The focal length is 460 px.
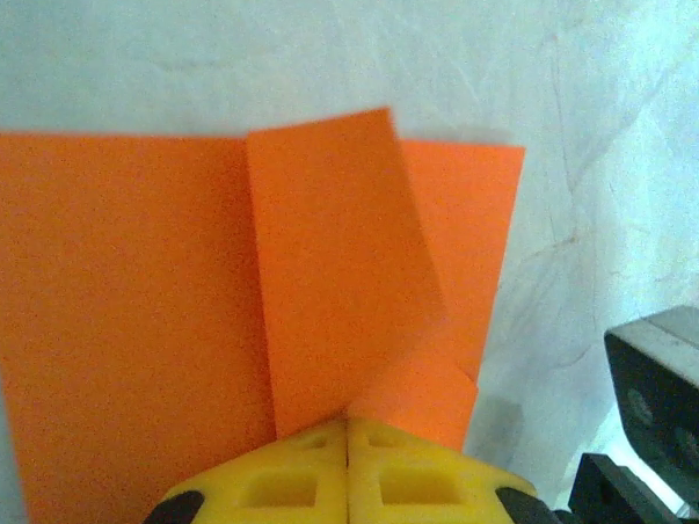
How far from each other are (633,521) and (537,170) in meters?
0.11

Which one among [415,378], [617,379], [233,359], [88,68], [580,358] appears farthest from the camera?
[580,358]

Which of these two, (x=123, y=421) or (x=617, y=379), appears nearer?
(x=123, y=421)

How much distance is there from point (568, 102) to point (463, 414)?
0.08 meters

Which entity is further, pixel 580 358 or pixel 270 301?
pixel 580 358

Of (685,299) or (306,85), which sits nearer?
(306,85)

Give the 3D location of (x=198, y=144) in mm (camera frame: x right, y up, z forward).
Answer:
(-20, 15, 59)

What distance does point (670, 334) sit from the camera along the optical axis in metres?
0.11

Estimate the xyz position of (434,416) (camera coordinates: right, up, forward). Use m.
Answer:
(0.021, -0.039, 0.113)

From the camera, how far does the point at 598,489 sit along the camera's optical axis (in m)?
0.15

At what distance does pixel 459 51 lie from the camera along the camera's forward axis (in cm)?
8.4

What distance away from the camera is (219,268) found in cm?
6.6

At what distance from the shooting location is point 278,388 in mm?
78

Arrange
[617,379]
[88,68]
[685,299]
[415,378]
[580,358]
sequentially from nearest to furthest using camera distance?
[88,68] < [415,378] < [617,379] < [580,358] < [685,299]

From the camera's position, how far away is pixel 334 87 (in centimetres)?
7.0

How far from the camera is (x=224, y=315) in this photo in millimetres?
69

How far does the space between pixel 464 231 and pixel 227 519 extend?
7.0 cm

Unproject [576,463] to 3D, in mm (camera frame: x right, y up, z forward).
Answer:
(100, -88, 198)

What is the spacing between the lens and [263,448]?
7.5 centimetres

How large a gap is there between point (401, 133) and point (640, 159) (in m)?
0.11

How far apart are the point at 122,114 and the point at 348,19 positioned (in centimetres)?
3.6

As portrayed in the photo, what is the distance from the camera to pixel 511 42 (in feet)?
0.30

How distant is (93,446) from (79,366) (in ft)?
0.04
